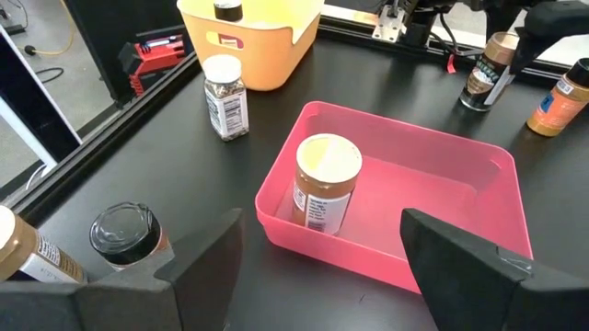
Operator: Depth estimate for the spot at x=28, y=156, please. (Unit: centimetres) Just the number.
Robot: 150.2
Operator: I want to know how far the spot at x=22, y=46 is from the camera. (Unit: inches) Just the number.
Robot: 85.3
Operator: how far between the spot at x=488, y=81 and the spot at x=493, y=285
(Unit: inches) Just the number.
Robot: 20.0
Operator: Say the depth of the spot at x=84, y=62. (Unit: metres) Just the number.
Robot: 2.079
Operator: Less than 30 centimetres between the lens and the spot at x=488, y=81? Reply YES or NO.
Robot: NO
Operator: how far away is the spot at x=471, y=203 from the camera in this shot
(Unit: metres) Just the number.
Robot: 0.376
